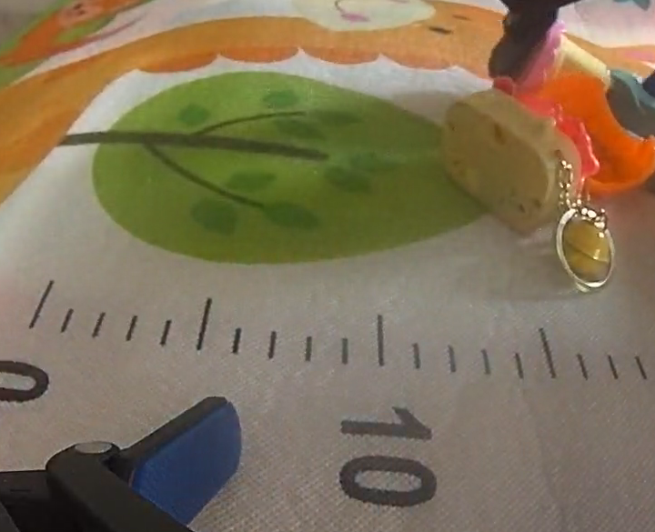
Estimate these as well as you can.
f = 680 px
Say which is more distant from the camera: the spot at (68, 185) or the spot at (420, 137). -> the spot at (420, 137)
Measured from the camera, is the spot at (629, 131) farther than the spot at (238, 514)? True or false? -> true
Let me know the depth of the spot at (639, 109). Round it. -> about 27cm
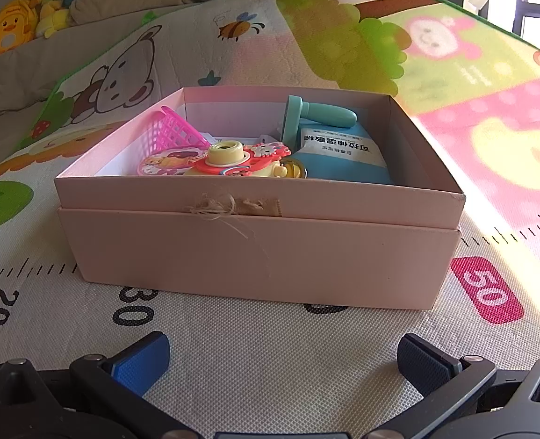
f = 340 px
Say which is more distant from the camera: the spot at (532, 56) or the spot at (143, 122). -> the spot at (532, 56)
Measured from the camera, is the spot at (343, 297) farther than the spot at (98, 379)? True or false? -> true
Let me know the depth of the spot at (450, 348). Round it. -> about 15cm
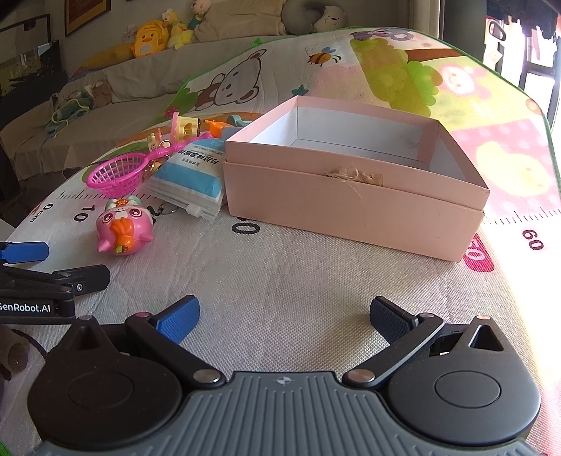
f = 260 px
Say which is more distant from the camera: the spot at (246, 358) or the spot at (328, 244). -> the spot at (328, 244)
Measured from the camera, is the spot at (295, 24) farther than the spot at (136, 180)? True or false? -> true
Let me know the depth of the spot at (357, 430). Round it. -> about 4cm
